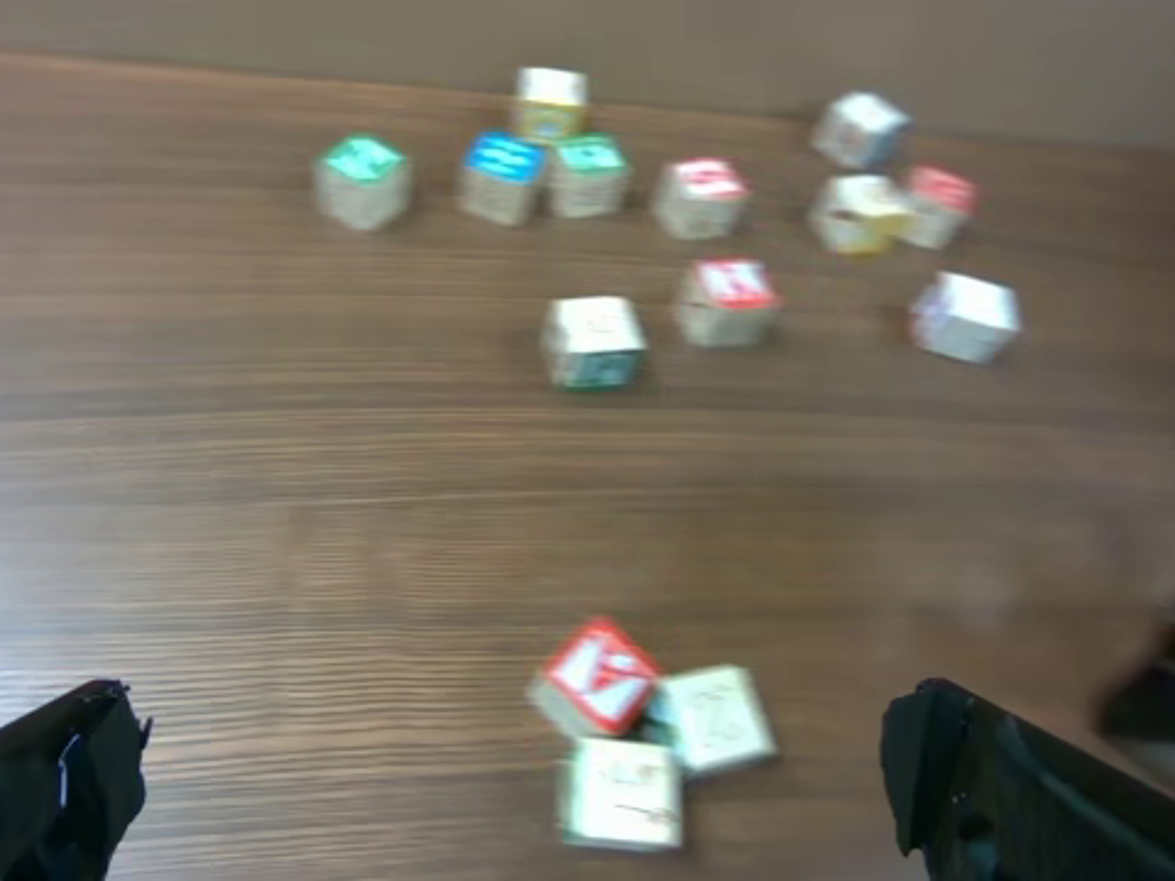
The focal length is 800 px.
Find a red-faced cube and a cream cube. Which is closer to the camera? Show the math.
Red-faced cube: at (591, 688), depth ≈ 26.5 cm
Cream cube: at (862, 123), depth ≈ 47.0 cm
Compare the depths: 26.5 < 47.0
Answer: red-faced cube
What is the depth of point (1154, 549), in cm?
37.0
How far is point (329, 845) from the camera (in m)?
0.255
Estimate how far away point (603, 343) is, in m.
0.348
